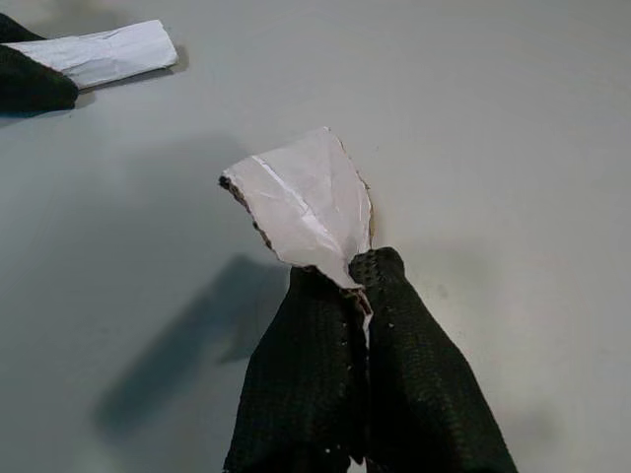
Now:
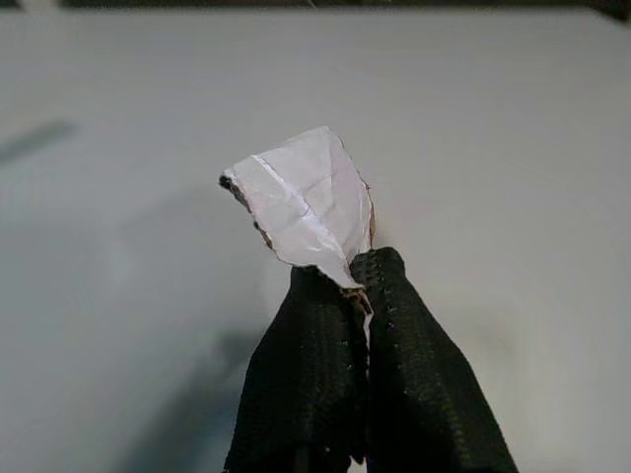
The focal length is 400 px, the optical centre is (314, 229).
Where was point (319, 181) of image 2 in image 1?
moved
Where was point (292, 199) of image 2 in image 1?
moved
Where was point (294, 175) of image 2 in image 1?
moved
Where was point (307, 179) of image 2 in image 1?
moved
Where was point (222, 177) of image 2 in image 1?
on the gripper
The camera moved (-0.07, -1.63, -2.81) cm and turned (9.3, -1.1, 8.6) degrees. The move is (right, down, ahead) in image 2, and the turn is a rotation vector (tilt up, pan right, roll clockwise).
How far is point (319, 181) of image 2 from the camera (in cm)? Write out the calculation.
Same point in image 1: it moved, so can't triangulate
Estimated depth: about 10.0 cm
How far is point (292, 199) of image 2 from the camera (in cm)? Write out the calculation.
Same point in image 1: it moved, so can't triangulate
Estimated depth: about 8.8 cm
